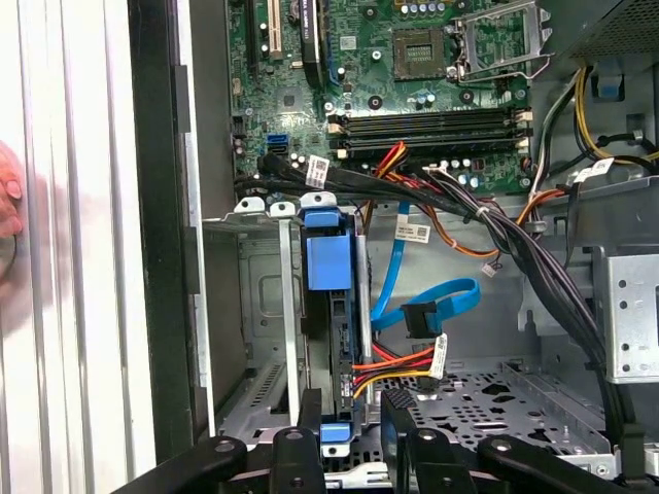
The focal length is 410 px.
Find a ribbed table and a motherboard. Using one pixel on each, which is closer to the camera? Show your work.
Ribbed table: at (82, 309), depth ≈ 37.1 cm
Motherboard: at (413, 62), depth ≈ 33.4 cm
Depths: 33.4 < 37.1
Closer: motherboard
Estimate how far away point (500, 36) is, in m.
0.329
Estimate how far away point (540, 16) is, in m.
0.307
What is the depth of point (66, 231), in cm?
37.1
